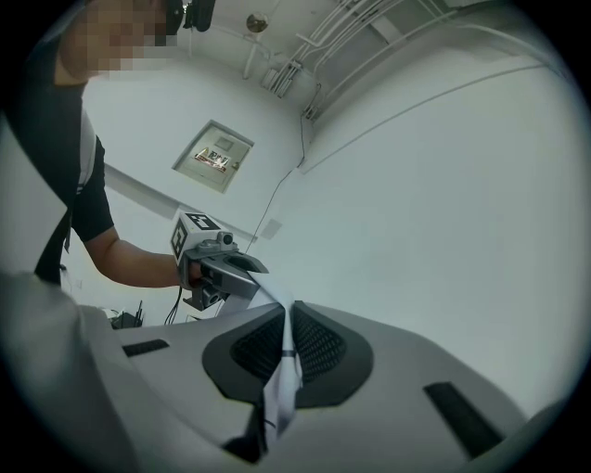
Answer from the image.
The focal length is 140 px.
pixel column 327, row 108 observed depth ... 1.169m
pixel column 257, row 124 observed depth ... 1.111m
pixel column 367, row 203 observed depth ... 0.459m
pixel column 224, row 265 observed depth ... 0.175m
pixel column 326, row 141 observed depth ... 1.028m
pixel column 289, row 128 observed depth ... 1.270m
